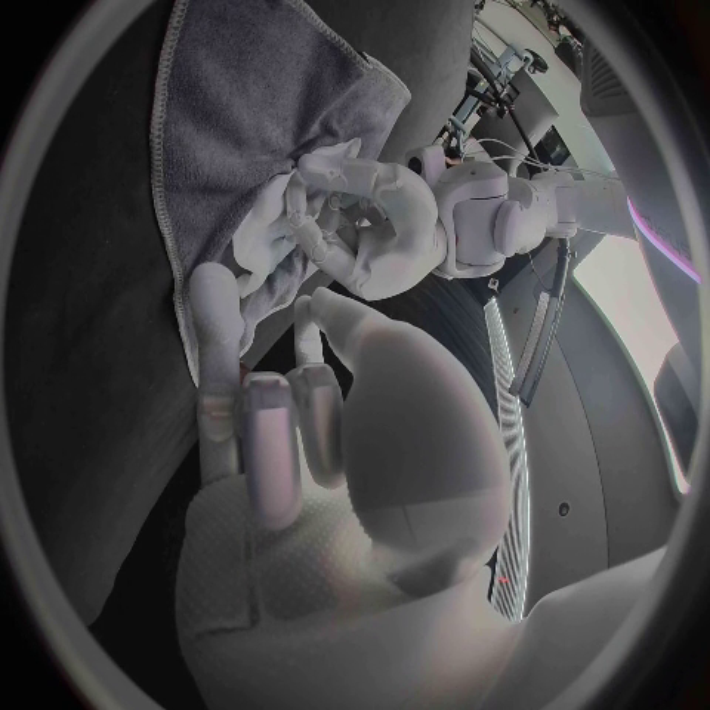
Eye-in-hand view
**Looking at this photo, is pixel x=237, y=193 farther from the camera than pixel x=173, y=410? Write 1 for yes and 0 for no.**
0

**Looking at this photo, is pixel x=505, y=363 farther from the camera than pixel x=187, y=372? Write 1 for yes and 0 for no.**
1

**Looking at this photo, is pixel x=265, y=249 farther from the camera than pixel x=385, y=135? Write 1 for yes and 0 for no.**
0

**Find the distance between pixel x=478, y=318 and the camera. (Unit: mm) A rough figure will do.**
2044mm.

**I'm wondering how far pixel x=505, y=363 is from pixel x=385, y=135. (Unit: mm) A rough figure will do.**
2189mm.

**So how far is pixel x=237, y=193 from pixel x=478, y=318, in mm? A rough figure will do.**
2515mm.

